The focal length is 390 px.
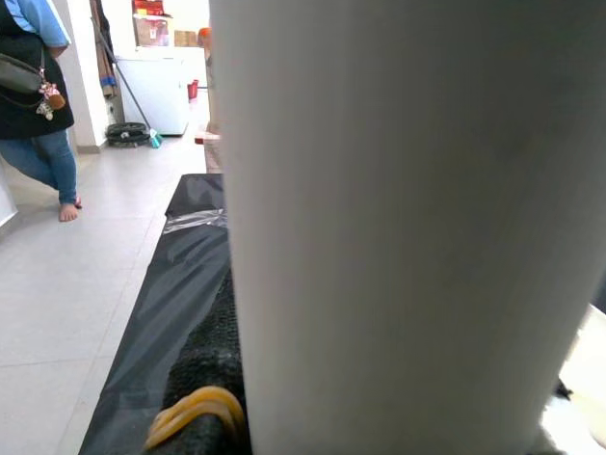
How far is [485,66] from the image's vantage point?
0.039 metres

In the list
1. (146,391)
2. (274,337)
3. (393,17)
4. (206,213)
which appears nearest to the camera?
(393,17)

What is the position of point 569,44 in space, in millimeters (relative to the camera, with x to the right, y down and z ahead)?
(26, -18, 38)

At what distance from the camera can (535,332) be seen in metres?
0.052

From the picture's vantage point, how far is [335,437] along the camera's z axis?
2.44 inches

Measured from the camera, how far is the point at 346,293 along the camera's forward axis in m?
0.052

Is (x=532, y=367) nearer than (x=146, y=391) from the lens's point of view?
Yes

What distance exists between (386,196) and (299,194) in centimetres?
1.1

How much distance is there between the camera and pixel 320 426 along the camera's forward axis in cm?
6.2

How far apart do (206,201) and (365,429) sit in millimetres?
632

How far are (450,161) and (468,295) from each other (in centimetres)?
1.8

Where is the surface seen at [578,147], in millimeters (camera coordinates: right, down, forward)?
(30, -9, 42)

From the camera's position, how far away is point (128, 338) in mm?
377

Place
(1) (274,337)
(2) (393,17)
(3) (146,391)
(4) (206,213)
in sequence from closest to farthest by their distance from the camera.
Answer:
(2) (393,17), (1) (274,337), (3) (146,391), (4) (206,213)

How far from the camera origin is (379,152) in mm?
44

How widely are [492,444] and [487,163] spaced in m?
0.047

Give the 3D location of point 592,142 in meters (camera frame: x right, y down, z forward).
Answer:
(0.031, -0.009, 0.042)

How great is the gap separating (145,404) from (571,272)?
0.336 m

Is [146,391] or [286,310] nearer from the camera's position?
[286,310]

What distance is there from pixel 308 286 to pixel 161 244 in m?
0.521

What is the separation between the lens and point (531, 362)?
0.055 meters

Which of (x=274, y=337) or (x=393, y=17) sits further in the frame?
(x=274, y=337)

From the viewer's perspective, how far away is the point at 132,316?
40.5 cm
